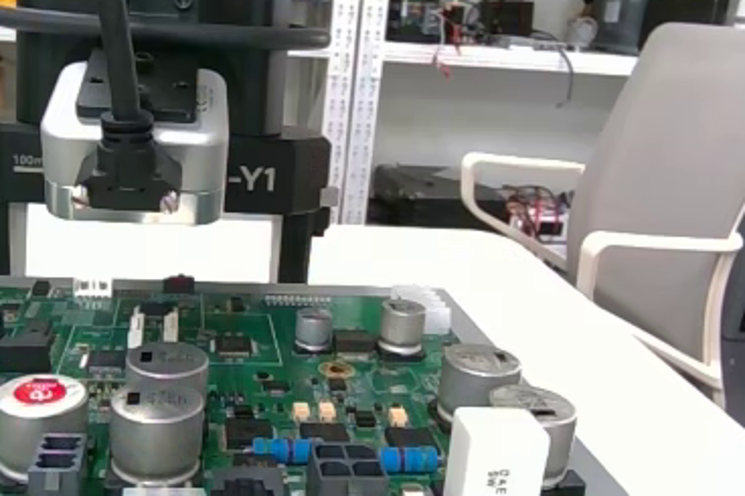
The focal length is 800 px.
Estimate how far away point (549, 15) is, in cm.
272.1
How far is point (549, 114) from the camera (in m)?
2.704
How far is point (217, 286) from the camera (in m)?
0.274
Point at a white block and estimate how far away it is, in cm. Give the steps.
Position in the image: (492, 484)
Opposite edges: (447, 480), (539, 493)
Size in pixels = √((539 - 447)² + (493 - 480)²) = 93 px
Physical size ≈ 1.7 cm
Depth = focal length · physical size / size in pixels = 800 · 1.7 / 93 = 14.6 cm
